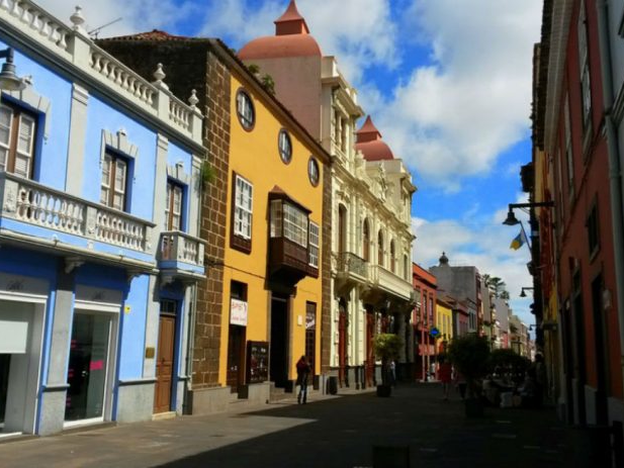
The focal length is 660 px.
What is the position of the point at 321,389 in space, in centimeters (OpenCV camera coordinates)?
(37, 634, 2703)

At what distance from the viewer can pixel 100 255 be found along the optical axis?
1317 centimetres

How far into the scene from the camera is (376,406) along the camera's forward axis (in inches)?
871

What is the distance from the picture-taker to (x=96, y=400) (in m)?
14.4

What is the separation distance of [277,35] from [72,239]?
22036 mm

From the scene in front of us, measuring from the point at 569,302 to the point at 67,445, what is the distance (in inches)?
467

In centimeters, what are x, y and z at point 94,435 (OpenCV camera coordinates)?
(-423, 391, 1290)

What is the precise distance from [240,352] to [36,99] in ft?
35.0

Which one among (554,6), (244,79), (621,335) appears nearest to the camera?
(621,335)

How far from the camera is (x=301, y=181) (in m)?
26.3

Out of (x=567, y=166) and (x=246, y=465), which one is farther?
(x=567, y=166)

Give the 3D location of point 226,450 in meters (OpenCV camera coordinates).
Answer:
(-1.47, 3.70, 11.36)

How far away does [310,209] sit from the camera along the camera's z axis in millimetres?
26891

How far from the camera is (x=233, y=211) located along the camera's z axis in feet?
65.7

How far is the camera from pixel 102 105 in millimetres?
14451

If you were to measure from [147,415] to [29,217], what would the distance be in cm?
613

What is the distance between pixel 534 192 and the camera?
39.8 m

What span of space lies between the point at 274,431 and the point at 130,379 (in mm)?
3494

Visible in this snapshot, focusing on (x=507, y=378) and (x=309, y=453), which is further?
(x=507, y=378)

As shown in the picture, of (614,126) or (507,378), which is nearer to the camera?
(614,126)

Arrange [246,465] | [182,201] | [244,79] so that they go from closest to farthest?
[246,465]
[182,201]
[244,79]

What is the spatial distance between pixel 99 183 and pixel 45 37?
10.3 feet

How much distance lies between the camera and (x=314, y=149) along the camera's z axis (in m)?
27.7
